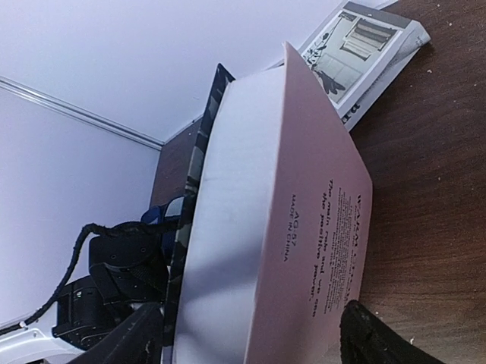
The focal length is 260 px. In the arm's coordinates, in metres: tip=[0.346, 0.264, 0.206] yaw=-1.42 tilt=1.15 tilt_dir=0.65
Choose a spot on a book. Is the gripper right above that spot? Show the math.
Book: at (304, 227)
Where the gripper would land: (395, 299)
Error right in the image ≈ 0.009 m, after correcting for the viewing angle (in raw pixels, the point is left of the landing spot)
Error up in the image ≈ 0.043 m
Image right, in the arm's axes = (cos(yaw), sin(yaw)) = (cos(-1.42), sin(-1.42)) = (0.150, -0.989)
Image up, in the arm's axes = (-sin(yaw), cos(yaw)) = (0.989, 0.150)
Move = error right × image right + error up × image up = 0.009 × (0.150, -0.989) + 0.043 × (0.989, 0.150) = (0.044, -0.002) m
Goal = tip + move = (0.346, 0.264) + (0.044, -0.002) = (0.390, 0.262) m
Distance to move = √(0.044² + (-0.002)²) = 0.044 m
Lined up (within 0.02 m)? 0.044 ≥ 0.02, so no
